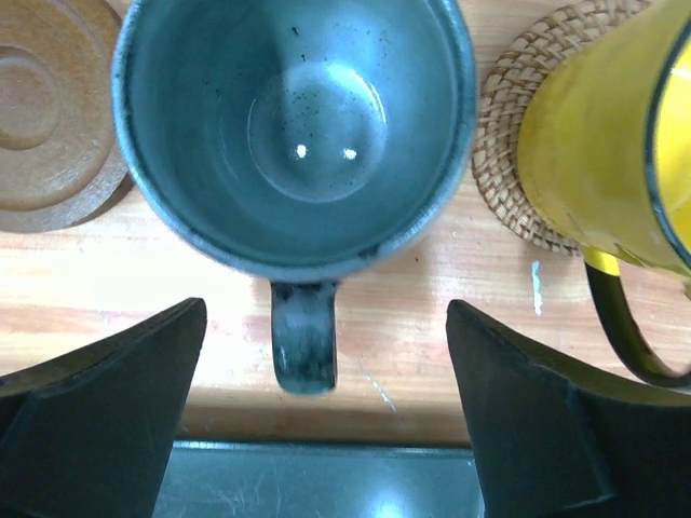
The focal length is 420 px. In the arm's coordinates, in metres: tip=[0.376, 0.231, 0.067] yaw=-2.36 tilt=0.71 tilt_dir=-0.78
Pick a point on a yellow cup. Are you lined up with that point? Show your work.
Yellow cup: pixel (606, 137)
Where the gripper would land if lowered straight down: (324, 311)
Gap right in the image ≈ 0.075 m
Gap up in the image ≈ 0.057 m
Image right, in the arm's axes = (cos(yaw), sin(yaw)) = (cos(-2.36), sin(-2.36)) = (-0.710, -0.704)
Image up, in the arm's axes = (-sin(yaw), cos(yaw)) = (0.704, -0.710)
Move = gap right × image right + gap up × image up = 0.075 × (-0.710, -0.704) + 0.057 × (0.704, -0.710) = (-0.013, -0.093) m
New position = tip + move = (0.376, 0.231) + (-0.013, -0.093) = (0.363, 0.138) m
Distance to move = √((-0.013)² + (-0.093)²) = 0.094 m
Lined up (within 0.02 m)? 0.094 ≥ 0.02, so no
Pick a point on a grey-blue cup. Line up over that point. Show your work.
Grey-blue cup: pixel (296, 134)
Where the gripper would land if lowered straight down: (324, 311)
Gap right in the image ≈ -0.012 m
Gap up in the image ≈ 0.064 m
Image right, in the arm's axes = (cos(yaw), sin(yaw)) = (cos(-2.36), sin(-2.36)) = (-0.710, -0.704)
Image up, in the arm's axes = (-sin(yaw), cos(yaw)) = (0.704, -0.710)
Move = gap right × image right + gap up × image up = -0.012 × (-0.710, -0.704) + 0.064 × (0.704, -0.710) = (0.054, -0.037) m
New position = tip + move = (0.376, 0.231) + (0.054, -0.037) = (0.430, 0.194) m
Distance to move = √(0.054² + (-0.037)²) = 0.065 m
Lined up before moving (within 0.02 m)? 0.065 ≥ 0.02, so no
